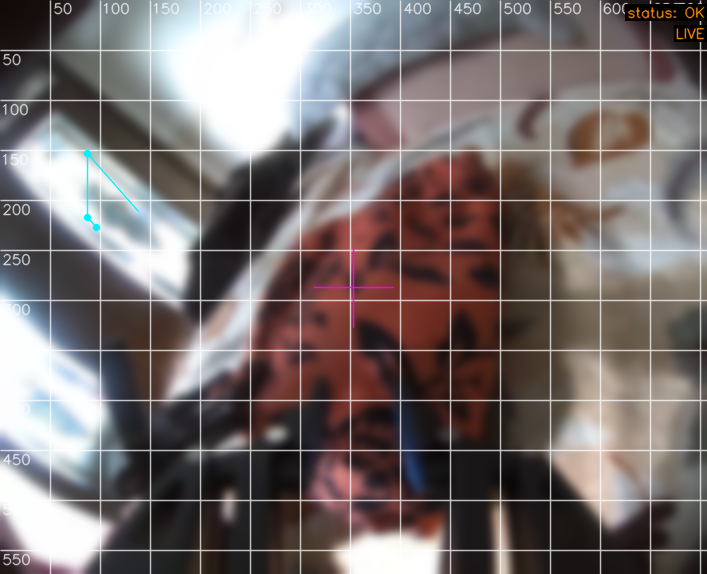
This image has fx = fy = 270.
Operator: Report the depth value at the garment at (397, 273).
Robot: roughly 6.3 inches
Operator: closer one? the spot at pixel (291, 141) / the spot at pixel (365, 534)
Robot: the spot at pixel (365, 534)
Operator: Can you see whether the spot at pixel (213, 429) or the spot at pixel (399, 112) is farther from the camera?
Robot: the spot at pixel (399, 112)
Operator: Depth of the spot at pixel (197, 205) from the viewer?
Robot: roughly 40.4 inches
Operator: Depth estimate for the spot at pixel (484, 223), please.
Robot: roughly 6.9 inches
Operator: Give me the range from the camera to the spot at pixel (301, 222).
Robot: roughly 20.0 inches
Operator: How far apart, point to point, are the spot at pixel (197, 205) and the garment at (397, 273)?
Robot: roughly 49.1 inches
